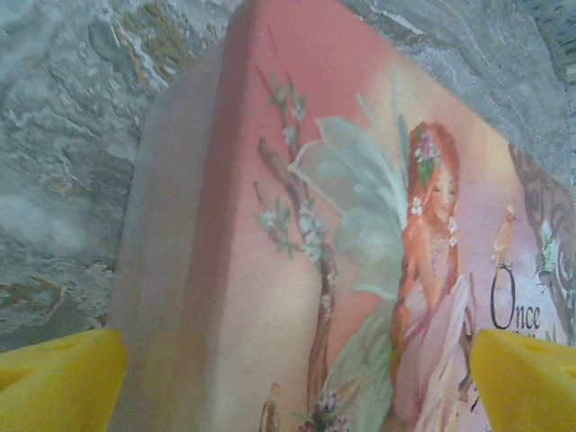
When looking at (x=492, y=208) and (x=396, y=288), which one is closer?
(x=396, y=288)

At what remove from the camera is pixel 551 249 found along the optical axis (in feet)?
0.612

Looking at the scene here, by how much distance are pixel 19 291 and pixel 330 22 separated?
0.406ft

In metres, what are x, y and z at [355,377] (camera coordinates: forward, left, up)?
(0.085, -0.015, -0.039)

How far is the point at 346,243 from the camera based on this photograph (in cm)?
8.4

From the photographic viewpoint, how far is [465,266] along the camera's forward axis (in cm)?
12.6

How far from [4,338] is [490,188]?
0.180 m

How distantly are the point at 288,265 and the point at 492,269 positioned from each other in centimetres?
10.7

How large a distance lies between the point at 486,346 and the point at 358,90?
7.2cm

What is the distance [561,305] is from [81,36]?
0.261 meters

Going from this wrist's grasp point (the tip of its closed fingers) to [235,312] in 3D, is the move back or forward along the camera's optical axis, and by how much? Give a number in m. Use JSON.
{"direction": "back", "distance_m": 0.028}

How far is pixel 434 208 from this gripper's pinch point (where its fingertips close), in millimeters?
61

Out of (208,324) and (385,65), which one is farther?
(385,65)

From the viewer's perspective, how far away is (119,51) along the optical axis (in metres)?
0.135

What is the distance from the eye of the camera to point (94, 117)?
129 mm

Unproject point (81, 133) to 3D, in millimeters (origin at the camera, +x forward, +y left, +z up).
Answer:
(126, 76, 30)

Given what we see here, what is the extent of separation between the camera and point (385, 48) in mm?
100

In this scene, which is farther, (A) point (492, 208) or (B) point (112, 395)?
(A) point (492, 208)

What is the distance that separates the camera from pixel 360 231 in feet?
0.288

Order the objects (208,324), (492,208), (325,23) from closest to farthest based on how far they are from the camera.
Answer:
(208,324)
(325,23)
(492,208)

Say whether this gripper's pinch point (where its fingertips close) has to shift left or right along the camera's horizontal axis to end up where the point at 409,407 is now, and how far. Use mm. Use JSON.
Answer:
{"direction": "right", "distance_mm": 32}

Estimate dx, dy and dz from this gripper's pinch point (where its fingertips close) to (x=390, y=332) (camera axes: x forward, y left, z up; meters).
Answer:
(0.001, -0.025, 0.004)

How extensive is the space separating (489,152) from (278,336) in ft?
0.391

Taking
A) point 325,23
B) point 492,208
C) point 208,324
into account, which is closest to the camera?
point 208,324

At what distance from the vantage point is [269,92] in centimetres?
7.3

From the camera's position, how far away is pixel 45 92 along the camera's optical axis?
0.119 metres

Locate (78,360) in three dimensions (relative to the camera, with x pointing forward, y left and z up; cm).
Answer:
(7.5, 4.6, -3.1)
